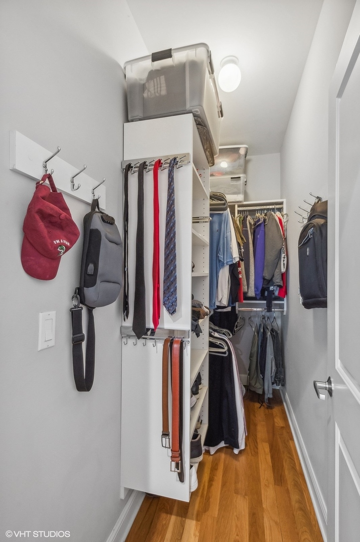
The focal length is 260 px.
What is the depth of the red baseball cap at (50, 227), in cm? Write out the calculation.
Edges: (52, 177), (23, 267)
Actual size ≈ 28.3 cm
Size in pixels = √((52 − 23)² + (267 − 177)²) = 95 px
Distance = focal length × actual size / size in pixels = 260 × 28.3 / 95 = 77.5 cm
